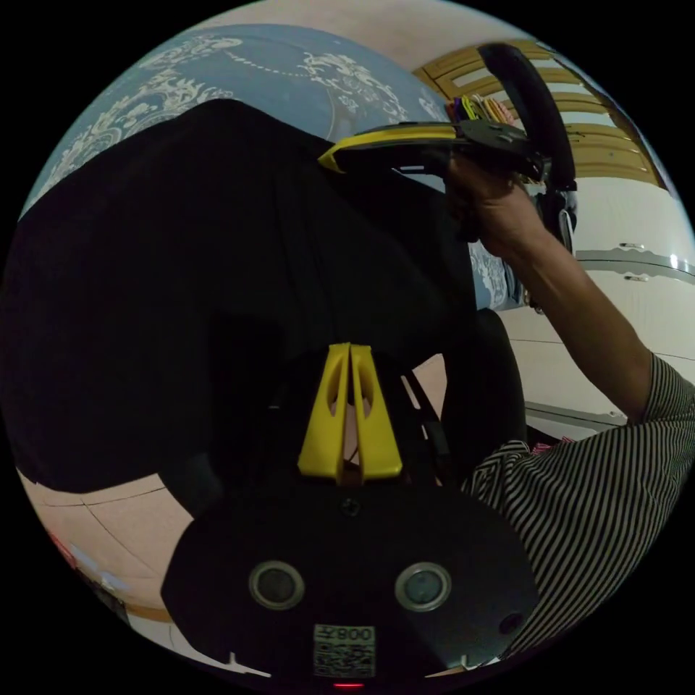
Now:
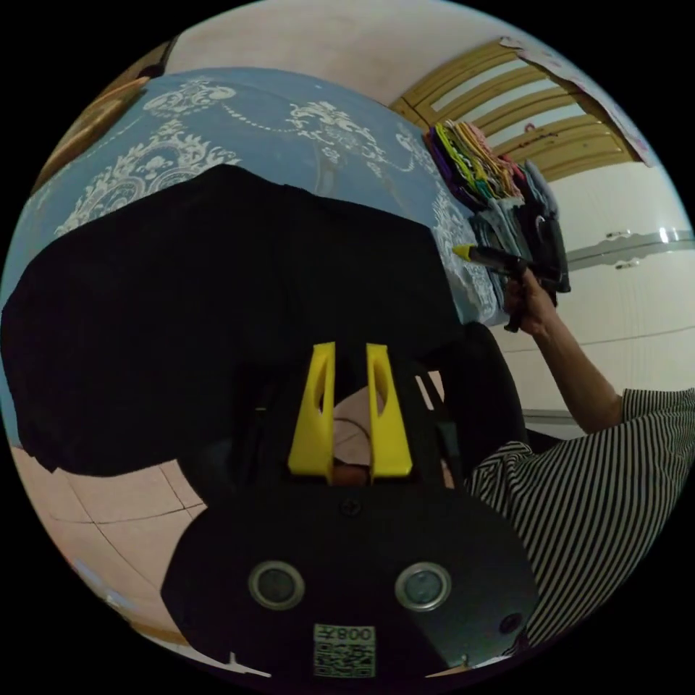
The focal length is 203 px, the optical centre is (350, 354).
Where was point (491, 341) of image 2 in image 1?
[501, 330]
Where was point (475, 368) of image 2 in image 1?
[483, 359]
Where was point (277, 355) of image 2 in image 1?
[266, 337]
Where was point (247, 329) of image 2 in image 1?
[227, 300]
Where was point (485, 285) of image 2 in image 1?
[498, 270]
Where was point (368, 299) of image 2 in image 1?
[384, 270]
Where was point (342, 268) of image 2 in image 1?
[357, 228]
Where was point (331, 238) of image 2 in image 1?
[346, 190]
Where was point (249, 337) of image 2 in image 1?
[229, 313]
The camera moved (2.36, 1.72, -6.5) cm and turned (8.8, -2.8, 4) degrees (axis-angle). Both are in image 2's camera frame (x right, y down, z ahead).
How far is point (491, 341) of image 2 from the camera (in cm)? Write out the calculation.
Match in image 1: (501, 330)
Lens distortion: too large to triangulate
Estimated depth ≈ 54.9 cm
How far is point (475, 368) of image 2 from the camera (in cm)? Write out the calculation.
Match in image 1: (483, 359)
Lens distortion: too large to triangulate
Estimated depth ≈ 52.0 cm
